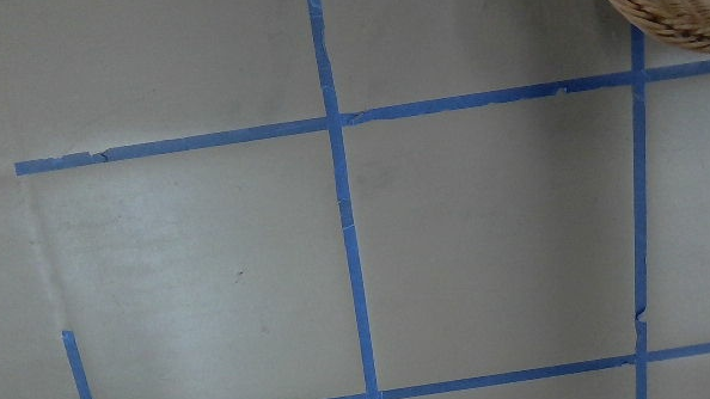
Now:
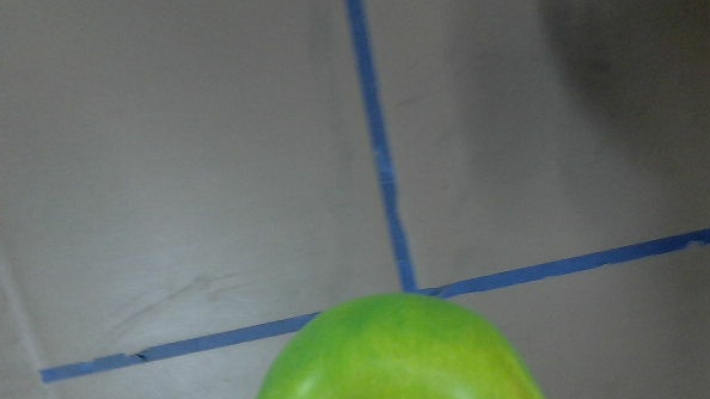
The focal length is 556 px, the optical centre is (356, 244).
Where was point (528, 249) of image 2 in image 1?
[429, 84]
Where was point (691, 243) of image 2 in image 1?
[559, 90]
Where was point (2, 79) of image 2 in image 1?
out of view
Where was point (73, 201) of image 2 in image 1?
[56, 11]
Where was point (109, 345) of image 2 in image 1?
[77, 144]
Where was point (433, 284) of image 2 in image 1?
[351, 110]
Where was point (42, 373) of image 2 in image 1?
[16, 165]
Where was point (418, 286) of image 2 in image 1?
[340, 110]
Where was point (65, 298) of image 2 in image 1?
[42, 98]
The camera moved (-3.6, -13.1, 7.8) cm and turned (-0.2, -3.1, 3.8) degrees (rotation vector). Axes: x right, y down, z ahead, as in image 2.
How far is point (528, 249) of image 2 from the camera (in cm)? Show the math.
Match in image 1: (429, 84)
Lens distortion: small
Corrected for the turn = (429, 84) rotated by (0.2, 3.1, -3.8) degrees = (449, 75)
Shift in y = 75 - 249 = -174 px
Pixels from centre = 75 - 244 = -169 px
Depth = (focal length * move down - pixels from centre * move ahead) / shift = (556 * (-13.1) - (-169) * 7.8) / (-174) = (-7283.6 - (-1318.2)) / (-174) = -5965.4 / (-174) = 34.3 cm
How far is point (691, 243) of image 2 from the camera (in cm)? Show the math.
Match in image 1: (559, 90)
Lens distortion: small
Corrected for the turn = (559, 90) rotated by (0.2, 3.1, -3.8) degrees = (583, 70)
Shift in y = 70 - 243 = -173 px
Pixels from centre = 70 - 244 = -174 px
Depth = (focal length * move down - pixels from centre * move ahead) / shift = (556 * (-13.1) - (-174) * 7.8) / (-173) = (-7283.6 - (-1357.2)) / (-173) = -5926.4 / (-173) = 34.3 cm
